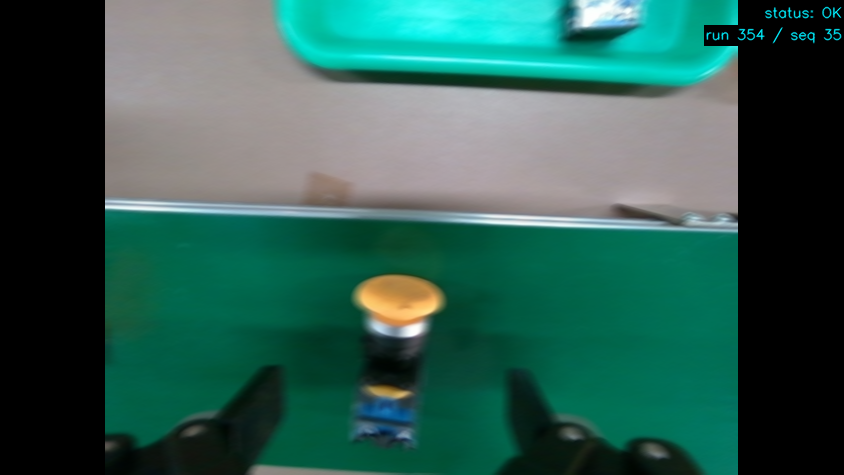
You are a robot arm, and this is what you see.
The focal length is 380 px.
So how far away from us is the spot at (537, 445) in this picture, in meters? 0.099 meters
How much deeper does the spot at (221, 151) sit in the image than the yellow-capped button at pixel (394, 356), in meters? 0.086 meters
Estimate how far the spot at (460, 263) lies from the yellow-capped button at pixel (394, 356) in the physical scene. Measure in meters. 0.055 meters
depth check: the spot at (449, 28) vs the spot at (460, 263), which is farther The spot at (449, 28)
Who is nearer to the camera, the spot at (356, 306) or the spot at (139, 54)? The spot at (356, 306)
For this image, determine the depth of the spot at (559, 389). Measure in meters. 0.203 meters
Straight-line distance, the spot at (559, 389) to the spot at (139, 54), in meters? 0.323 meters
